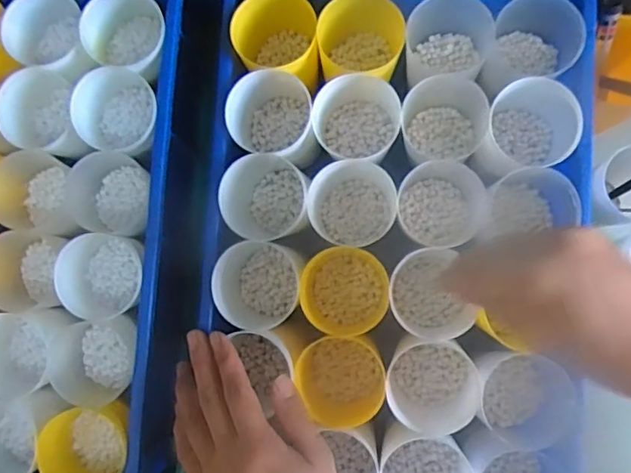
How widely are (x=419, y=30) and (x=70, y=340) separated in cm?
36.7

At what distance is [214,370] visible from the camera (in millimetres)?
371

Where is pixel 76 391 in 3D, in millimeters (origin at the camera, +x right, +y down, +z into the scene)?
(-175, 114, 402)

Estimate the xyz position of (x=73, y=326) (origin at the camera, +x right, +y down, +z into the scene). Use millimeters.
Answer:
(-185, 69, 419)

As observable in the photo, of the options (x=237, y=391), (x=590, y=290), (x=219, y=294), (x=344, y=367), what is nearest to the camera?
(x=590, y=290)

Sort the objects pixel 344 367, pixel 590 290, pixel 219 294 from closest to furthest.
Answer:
pixel 590 290 → pixel 219 294 → pixel 344 367

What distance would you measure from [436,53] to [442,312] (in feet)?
0.687

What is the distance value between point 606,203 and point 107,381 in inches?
16.43

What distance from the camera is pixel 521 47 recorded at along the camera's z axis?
17.44 inches

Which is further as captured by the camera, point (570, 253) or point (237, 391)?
point (237, 391)

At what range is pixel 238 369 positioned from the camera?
0.364 metres

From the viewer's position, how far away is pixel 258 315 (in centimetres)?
43.6

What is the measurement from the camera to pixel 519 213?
1.401 feet

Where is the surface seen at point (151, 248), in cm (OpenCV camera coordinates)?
(-12.2, 0.9, 41.0)

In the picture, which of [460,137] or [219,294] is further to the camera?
[460,137]

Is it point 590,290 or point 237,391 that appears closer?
point 590,290

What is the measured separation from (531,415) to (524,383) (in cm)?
2.5

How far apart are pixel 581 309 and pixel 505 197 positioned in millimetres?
191

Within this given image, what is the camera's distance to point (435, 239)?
0.434 metres

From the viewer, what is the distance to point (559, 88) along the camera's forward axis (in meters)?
0.392

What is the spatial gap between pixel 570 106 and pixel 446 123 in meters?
0.095

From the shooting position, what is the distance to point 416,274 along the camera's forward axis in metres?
0.444

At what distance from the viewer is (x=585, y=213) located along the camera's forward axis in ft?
1.249
